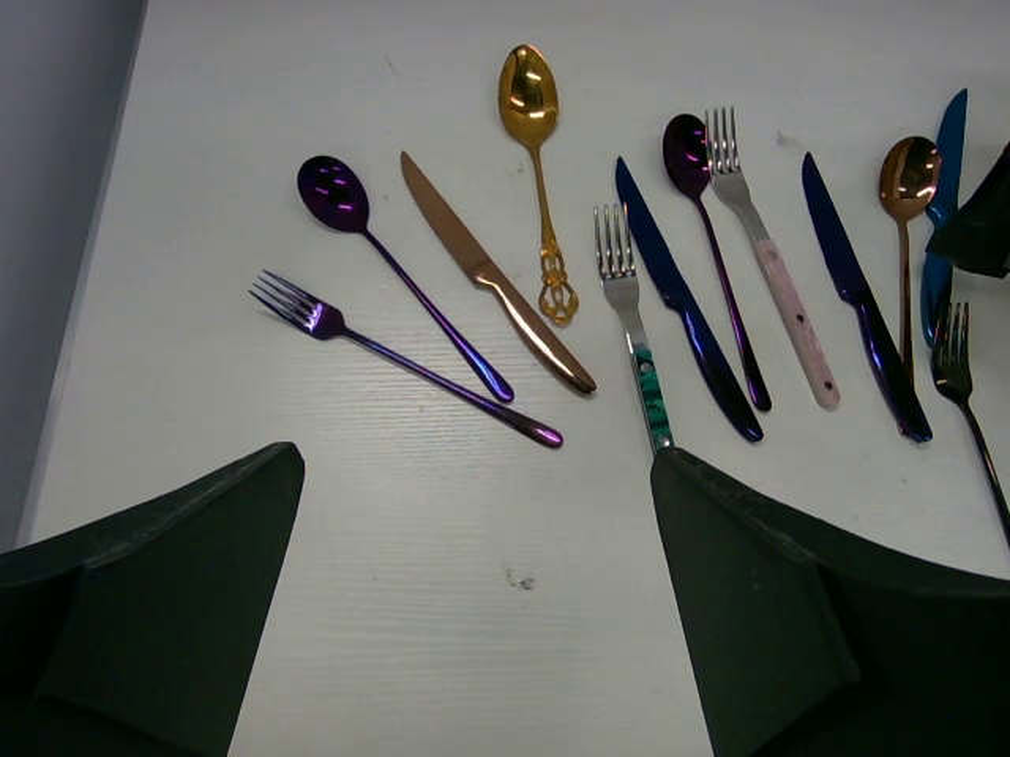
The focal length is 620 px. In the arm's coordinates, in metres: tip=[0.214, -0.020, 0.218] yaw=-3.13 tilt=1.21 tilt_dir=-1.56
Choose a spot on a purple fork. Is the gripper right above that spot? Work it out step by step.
Purple fork: pixel (316, 316)
Going straight down, the gripper lands at: (485, 538)
Gap right in the picture ≈ -0.107 m
Gap up in the picture ≈ 0.135 m
Picture right, in the arm's axes = (cos(yaw), sin(yaw)) = (cos(-3.13), sin(-3.13)) = (-1.000, -0.012)
Picture up, in the arm's axes = (-sin(yaw), cos(yaw)) = (0.012, -1.000)
Move = gap right × picture right + gap up × picture up = -0.107 × (-1.000, -0.012) + 0.135 × (0.012, -1.000) = (0.109, -0.134) m
Goal = tip + move = (0.214, -0.020) + (0.109, -0.134) = (0.323, -0.154) m
Length of the move = √(0.109² + (-0.134)²) = 0.173 m
Lined up (within 0.02 m)? 0.173 ≥ 0.02, so no
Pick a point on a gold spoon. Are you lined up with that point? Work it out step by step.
Gold spoon: pixel (529, 95)
Going straight down, the gripper lands at: (485, 538)
Gap right in the picture ≈ 0.027 m
Gap up in the picture ≈ 0.294 m
Picture right, in the arm's axes = (cos(yaw), sin(yaw)) = (cos(-3.13), sin(-3.13)) = (-1.000, -0.012)
Picture up, in the arm's axes = (-sin(yaw), cos(yaw)) = (0.012, -1.000)
Move = gap right × picture right + gap up × picture up = 0.027 × (-1.000, -0.012) + 0.294 × (0.012, -1.000) = (-0.023, -0.294) m
Goal = tip + move = (0.214, -0.020) + (-0.023, -0.294) = (0.191, -0.314) m
Length of the move = √((-0.023)² + (-0.294)²) = 0.295 m
Lined up (within 0.02 m)? 0.295 ≥ 0.02, so no
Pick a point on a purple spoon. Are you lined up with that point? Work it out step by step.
Purple spoon: pixel (336, 193)
Going straight down, the gripper lands at: (485, 538)
Gap right in the picture ≈ -0.099 m
Gap up in the picture ≈ 0.216 m
Picture right, in the arm's axes = (cos(yaw), sin(yaw)) = (cos(-3.13), sin(-3.13)) = (-1.000, -0.012)
Picture up, in the arm's axes = (-sin(yaw), cos(yaw)) = (0.012, -1.000)
Move = gap right × picture right + gap up × picture up = -0.099 × (-1.000, -0.012) + 0.216 × (0.012, -1.000) = (0.102, -0.215) m
Goal = tip + move = (0.214, -0.020) + (0.102, -0.215) = (0.316, -0.235) m
Length of the move = √(0.102² + (-0.215)²) = 0.238 m
Lined up (within 0.02 m)? 0.238 ≥ 0.02, so no
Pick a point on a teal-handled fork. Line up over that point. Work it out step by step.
Teal-handled fork: pixel (619, 261)
Going straight down, the gripper lands at: (485, 538)
Gap right in the picture ≈ 0.086 m
Gap up in the picture ≈ 0.178 m
Picture right, in the arm's axes = (cos(yaw), sin(yaw)) = (cos(-3.13), sin(-3.13)) = (-1.000, -0.012)
Picture up, in the arm's axes = (-sin(yaw), cos(yaw)) = (0.012, -1.000)
Move = gap right × picture right + gap up × picture up = 0.086 × (-1.000, -0.012) + 0.178 × (0.012, -1.000) = (-0.084, -0.179) m
Goal = tip + move = (0.214, -0.020) + (-0.084, -0.179) = (0.130, -0.199) m
Length of the move = √((-0.084)² + (-0.179)²) = 0.198 m
Lined up before the move (within 0.02 m)? 0.198 ≥ 0.02, so no
